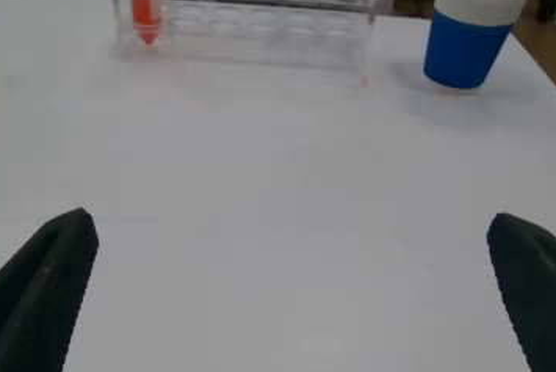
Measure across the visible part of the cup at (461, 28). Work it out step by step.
True size ≈ 6.4 cm
Endpoints: (432, 23), (506, 36)
Size in pixels = √((506 − 432)² + (36 − 23)²) = 75 px
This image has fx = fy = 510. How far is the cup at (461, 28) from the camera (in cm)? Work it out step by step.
Depth = focal length × true size / size in pixels = 510 × 6.4 / 75 = 43.5 cm
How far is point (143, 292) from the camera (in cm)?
29.1
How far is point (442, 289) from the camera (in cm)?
30.7
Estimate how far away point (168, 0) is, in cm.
51.7
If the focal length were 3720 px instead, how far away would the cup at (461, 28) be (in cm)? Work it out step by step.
Depth = focal length × true size / size in pixels = 3720 × 6.4 / 75 = 317.4 cm
